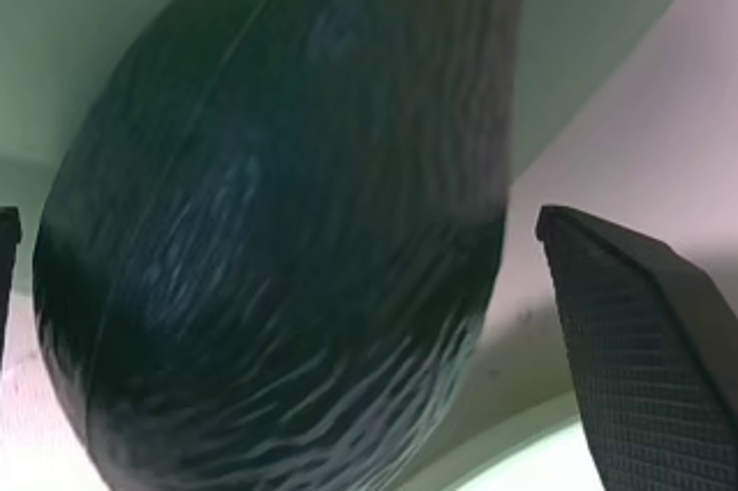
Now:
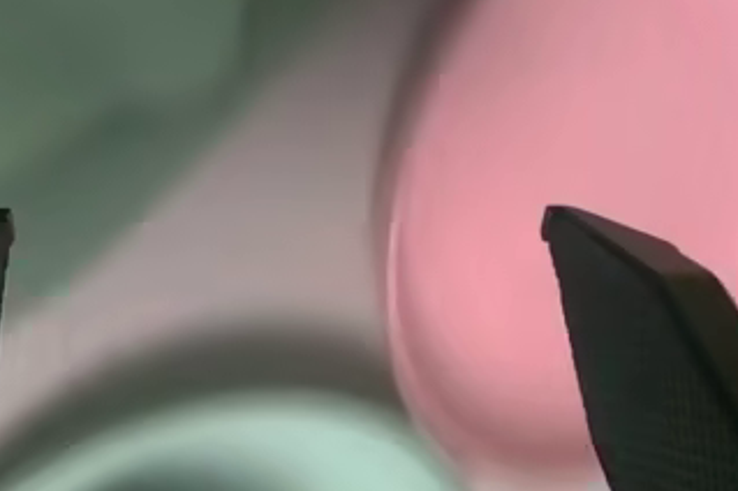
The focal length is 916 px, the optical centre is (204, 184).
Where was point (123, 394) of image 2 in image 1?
[547, 366]
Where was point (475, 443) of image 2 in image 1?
out of view
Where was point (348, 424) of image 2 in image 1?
out of view
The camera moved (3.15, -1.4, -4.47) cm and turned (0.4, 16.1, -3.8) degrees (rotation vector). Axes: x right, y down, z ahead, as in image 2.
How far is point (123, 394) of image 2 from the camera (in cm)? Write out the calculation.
In image 1: (547, 366)
Lens distortion: small
With the camera's turn undone = (547, 366) rotated by (-0.4, -16.1, 3.8) degrees = (263, 375)
Disparity in x = 263 − 123 = 140 px
Pixels from centre = 263 − 204 = 59 px
Depth = (focal length × move right − pixels from centre × move ahead) ÷ disparity = (916 × 3.15 − 59 × (-4.47)) ÷ 140 = (2885.4 − (-263.73)) ÷ 140 = 3149.13 ÷ 140 = 22.5 cm
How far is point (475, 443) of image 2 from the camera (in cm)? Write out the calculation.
In image 1: out of view, so can't triangulate
Depth ≈ 25.9 cm
